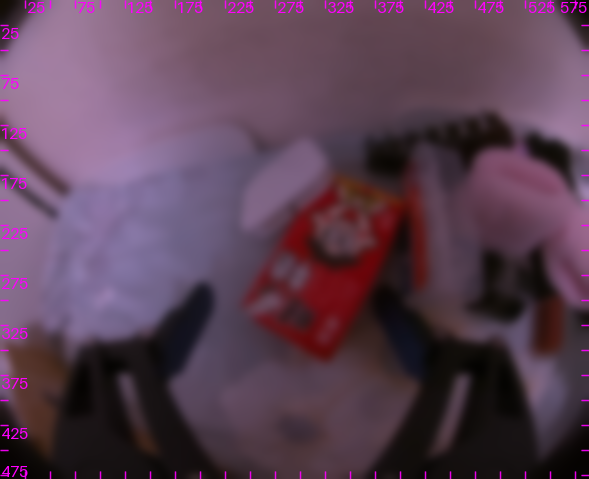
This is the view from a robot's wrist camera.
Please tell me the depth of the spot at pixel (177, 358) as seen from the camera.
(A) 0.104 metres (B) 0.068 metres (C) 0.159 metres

(B)

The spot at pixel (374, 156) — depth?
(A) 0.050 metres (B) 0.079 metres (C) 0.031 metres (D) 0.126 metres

(D)

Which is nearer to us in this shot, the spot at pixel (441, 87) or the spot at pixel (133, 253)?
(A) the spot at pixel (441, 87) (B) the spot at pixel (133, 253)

(A)

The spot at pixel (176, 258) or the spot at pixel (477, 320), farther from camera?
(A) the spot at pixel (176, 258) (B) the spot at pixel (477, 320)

(A)

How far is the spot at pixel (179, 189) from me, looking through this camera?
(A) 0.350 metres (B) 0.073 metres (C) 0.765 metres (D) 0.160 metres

(D)

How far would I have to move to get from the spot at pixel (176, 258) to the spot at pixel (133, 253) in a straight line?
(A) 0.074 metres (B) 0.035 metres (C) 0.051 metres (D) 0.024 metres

(C)

